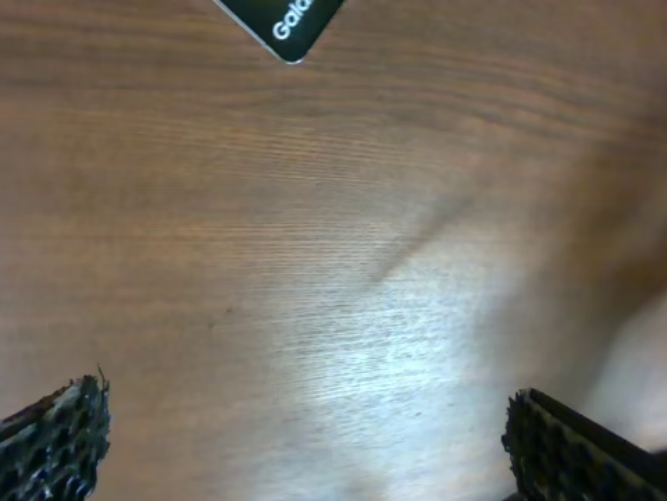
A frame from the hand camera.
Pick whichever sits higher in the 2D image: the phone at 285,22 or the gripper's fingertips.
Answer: The phone at 285,22.
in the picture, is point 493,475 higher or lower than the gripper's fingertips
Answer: Lower.
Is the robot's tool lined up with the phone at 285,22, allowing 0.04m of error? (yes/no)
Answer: No.
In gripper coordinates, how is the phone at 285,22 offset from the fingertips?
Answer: Left by 0.013m, up by 0.075m and forward by 0.144m.
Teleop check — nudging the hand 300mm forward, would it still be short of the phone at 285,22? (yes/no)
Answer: No.
